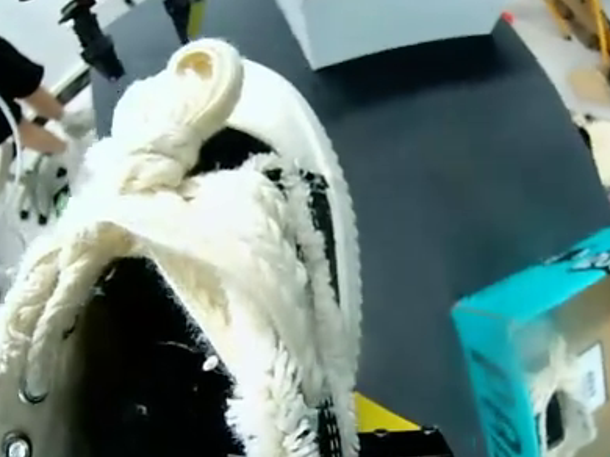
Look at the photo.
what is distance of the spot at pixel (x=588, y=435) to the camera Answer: 21cm
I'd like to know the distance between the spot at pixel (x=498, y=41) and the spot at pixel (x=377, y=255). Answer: 40cm
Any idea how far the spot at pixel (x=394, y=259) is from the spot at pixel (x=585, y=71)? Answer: 174cm
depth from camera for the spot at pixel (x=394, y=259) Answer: 37cm
